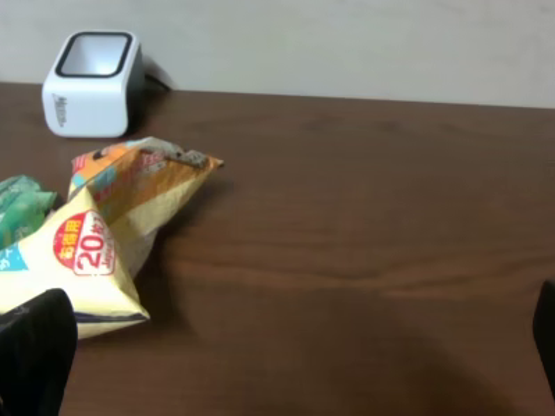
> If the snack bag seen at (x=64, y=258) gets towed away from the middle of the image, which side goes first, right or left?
left
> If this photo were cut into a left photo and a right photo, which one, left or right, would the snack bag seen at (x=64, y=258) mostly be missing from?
right
